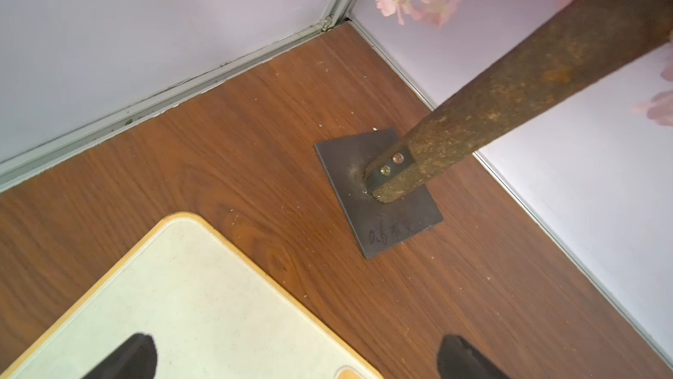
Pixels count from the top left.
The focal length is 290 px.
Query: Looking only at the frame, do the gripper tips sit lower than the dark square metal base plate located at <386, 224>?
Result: Yes.
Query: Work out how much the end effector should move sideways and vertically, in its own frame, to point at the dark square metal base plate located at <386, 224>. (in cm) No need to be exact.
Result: Right 11 cm, down 12 cm.
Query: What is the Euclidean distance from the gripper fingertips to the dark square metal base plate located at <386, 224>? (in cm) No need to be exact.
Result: 27 cm.
